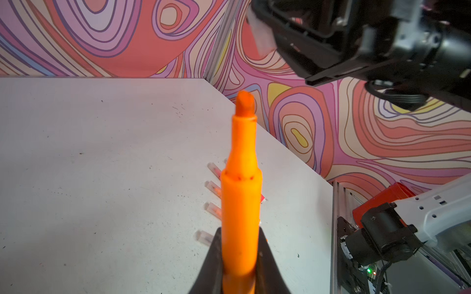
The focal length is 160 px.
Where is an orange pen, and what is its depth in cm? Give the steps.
Location: (241, 176)
Opposite edges: (221, 192), (260, 192)
Apparent size = 260 - 221 = 39 px
Physical size ≈ 1.4 cm
Distance = focal length · physical size / apparent size = 160 · 1.4 / 39 = 5.7 cm
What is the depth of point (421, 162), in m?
0.530
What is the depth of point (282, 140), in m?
0.739
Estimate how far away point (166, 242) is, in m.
0.247
